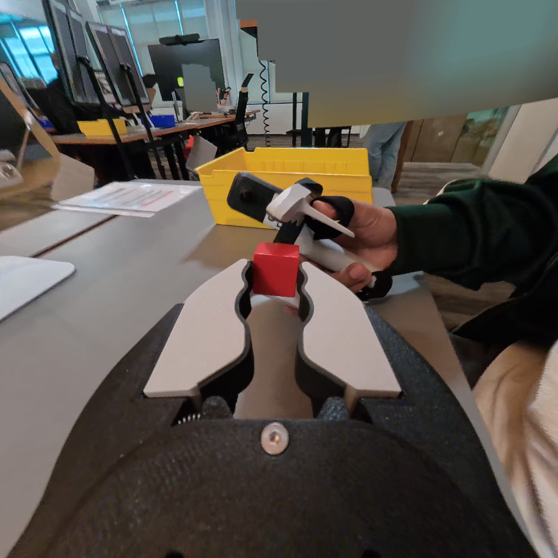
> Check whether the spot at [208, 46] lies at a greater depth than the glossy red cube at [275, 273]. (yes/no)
Yes
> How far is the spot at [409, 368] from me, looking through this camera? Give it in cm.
6.8 cm
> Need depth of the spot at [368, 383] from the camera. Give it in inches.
2.5 in
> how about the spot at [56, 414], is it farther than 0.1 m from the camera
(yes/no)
Yes
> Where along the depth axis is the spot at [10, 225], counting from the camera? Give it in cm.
226.8 cm
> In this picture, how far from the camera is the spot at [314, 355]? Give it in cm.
7.2 cm
